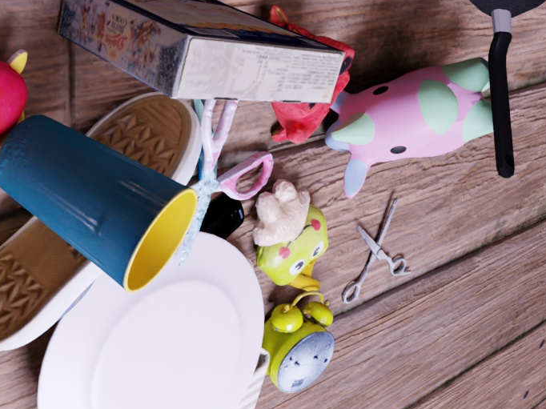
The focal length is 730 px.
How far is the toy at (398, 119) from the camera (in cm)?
75.0
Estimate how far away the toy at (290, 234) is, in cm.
73.8
